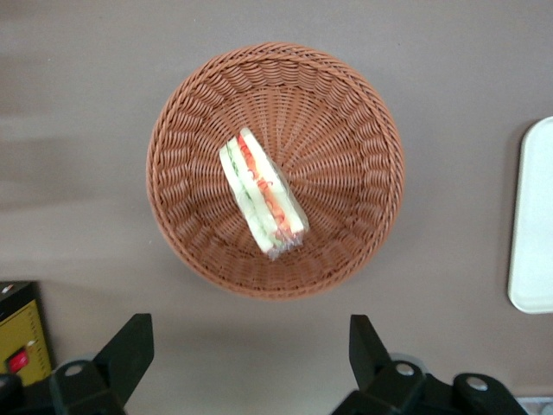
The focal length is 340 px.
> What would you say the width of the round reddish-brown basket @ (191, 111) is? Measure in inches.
11.3 inches
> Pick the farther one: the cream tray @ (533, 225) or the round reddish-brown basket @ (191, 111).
I'd go with the cream tray.
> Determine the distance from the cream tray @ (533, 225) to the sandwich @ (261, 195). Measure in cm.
Best guess: 37.3 centimeters.
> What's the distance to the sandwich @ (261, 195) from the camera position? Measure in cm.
The sandwich @ (261, 195) sits about 34.2 centimeters away.
